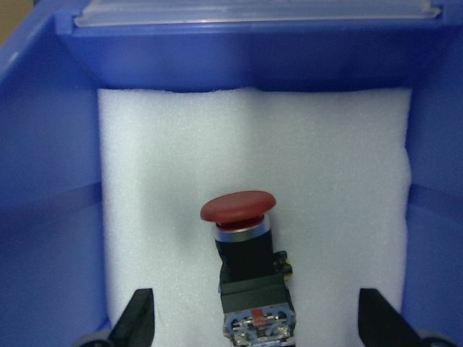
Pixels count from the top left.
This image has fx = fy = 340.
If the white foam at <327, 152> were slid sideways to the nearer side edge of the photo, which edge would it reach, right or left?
right

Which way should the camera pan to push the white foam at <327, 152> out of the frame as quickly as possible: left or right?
left

